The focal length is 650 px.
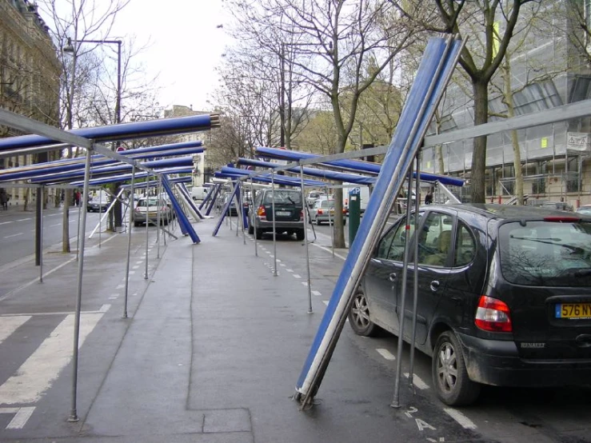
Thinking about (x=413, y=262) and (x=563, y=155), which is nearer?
(x=413, y=262)

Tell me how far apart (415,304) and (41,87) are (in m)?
23.9

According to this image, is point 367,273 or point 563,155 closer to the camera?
point 367,273

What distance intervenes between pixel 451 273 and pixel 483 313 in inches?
24.1

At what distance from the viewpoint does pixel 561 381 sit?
492 cm

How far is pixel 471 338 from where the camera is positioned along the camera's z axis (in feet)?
16.6

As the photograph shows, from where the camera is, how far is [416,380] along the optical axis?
6230 mm

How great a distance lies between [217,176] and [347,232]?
294 inches

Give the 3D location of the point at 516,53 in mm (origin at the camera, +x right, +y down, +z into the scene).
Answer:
(12485, -9522, 36531)

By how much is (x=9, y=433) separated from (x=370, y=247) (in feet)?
9.99

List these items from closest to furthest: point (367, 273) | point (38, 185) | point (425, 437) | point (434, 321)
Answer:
point (425, 437) < point (434, 321) < point (367, 273) < point (38, 185)

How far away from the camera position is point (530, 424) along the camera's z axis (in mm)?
5066

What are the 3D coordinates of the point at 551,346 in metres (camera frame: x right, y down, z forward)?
(1.94, 0.95, 4.89)

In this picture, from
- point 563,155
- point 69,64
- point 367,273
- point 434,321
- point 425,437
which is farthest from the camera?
point 563,155

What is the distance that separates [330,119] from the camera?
155ft

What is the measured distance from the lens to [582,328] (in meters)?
4.93

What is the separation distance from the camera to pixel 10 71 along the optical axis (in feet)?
90.2

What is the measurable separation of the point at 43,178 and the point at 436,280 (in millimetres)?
7907

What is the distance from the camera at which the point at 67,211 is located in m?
18.8

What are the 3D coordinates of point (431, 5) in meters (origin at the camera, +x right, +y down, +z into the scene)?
(3.16, -5.02, 15.03)

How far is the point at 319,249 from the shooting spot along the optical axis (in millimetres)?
20844

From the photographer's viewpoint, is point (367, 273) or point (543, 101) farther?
point (543, 101)

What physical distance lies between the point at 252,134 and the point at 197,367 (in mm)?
36762
